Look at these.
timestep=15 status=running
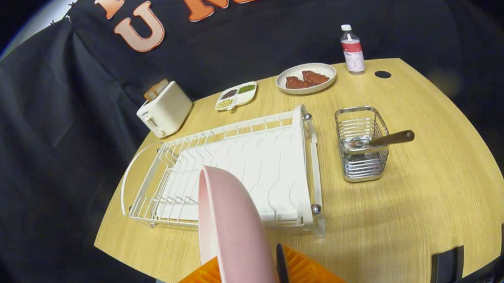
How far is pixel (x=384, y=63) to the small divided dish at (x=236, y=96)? 54.1 cm
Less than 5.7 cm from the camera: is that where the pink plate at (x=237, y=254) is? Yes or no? No
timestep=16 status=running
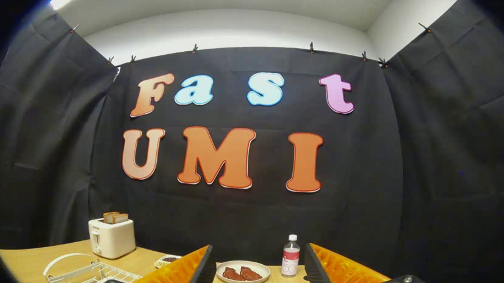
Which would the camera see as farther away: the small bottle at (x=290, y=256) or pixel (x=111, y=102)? Pixel (x=111, y=102)
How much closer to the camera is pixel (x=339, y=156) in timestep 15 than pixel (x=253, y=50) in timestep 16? 78.2 cm
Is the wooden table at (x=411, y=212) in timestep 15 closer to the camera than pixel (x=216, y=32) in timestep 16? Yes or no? Yes
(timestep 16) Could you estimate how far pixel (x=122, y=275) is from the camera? 37.1 cm
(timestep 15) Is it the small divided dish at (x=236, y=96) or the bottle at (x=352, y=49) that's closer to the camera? The bottle
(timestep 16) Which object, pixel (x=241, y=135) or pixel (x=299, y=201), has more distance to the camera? Pixel (x=241, y=135)
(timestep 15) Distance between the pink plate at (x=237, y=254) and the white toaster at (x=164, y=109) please 66.4 cm
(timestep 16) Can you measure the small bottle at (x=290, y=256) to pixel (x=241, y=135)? 61.7 cm
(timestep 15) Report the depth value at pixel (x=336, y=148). 36.7 cm
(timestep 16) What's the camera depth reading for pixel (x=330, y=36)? 128.2 cm
